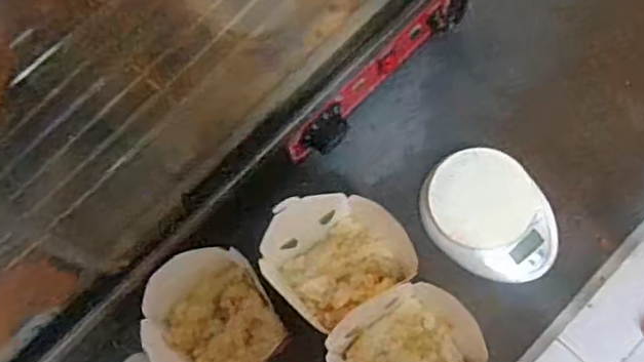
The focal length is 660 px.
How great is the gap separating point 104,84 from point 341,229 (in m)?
0.256

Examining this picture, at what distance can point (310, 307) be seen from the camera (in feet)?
2.126

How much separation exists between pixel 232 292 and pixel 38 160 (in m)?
0.214

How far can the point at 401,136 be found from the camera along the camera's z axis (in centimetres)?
74.8

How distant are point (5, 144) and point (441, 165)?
0.401m

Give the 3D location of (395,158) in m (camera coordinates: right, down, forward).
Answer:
(0.086, -0.025, 0.750)

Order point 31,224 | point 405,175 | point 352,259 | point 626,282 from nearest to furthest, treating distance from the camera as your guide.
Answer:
point 31,224 < point 352,259 < point 405,175 < point 626,282

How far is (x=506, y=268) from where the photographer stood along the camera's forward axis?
0.665 metres

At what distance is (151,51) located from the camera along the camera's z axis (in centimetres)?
60.5

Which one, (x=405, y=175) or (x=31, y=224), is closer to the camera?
(x=31, y=224)

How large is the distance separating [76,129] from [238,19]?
17.2 cm

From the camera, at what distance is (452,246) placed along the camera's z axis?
2.195 ft

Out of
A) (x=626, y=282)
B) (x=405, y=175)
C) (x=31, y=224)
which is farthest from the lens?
(x=626, y=282)

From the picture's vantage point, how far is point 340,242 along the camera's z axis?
67.0 centimetres

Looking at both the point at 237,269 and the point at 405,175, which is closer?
the point at 237,269

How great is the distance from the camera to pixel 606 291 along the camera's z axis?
1311 millimetres

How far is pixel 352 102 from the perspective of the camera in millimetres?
679

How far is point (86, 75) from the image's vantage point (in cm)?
59.0

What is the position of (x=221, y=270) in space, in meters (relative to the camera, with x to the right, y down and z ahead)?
(-0.099, 0.090, 0.668)

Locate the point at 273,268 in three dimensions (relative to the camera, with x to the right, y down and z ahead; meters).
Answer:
(-0.045, 0.085, 0.640)

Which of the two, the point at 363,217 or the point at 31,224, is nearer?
the point at 31,224

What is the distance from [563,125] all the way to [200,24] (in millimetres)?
446

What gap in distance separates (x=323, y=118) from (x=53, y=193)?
9.88 inches
